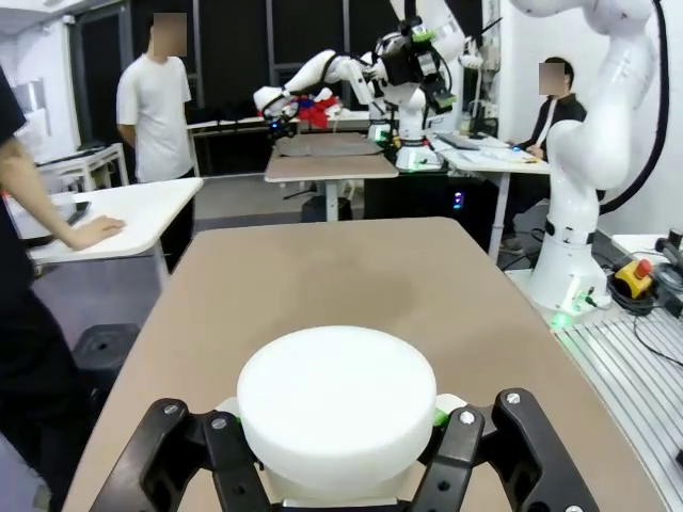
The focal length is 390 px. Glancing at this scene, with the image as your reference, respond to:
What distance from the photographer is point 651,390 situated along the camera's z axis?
51.3 cm

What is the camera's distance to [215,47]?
12.722ft

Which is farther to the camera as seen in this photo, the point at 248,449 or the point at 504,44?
the point at 504,44

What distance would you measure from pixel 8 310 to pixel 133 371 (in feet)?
1.562

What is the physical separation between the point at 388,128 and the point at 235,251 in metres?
1.774

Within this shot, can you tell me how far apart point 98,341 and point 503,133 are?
453.9 cm

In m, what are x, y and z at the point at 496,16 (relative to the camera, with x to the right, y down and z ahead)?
(1.916, -3.032, 3.747)

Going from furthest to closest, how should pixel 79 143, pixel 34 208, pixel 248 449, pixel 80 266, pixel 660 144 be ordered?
pixel 79 143 → pixel 80 266 → pixel 34 208 → pixel 660 144 → pixel 248 449

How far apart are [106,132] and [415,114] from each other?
4.694 m

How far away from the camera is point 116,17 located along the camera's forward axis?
3.683 metres

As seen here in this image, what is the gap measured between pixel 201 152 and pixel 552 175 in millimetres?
4613

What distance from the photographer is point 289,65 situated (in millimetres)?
4120

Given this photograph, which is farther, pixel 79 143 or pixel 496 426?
pixel 79 143

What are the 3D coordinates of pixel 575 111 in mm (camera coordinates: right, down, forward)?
(1485, -965, 1976)

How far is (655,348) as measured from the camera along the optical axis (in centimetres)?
60.9

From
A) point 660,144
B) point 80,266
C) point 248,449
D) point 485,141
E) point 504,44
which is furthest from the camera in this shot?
point 504,44

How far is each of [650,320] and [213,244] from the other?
1.017m

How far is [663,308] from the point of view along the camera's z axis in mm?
719

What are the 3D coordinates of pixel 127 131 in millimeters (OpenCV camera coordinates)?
(-987, -617, 1530)

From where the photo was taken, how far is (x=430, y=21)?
23.02 inches

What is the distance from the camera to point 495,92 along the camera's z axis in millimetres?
4180

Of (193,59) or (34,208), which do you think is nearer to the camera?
(34,208)

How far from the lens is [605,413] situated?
1.137 feet
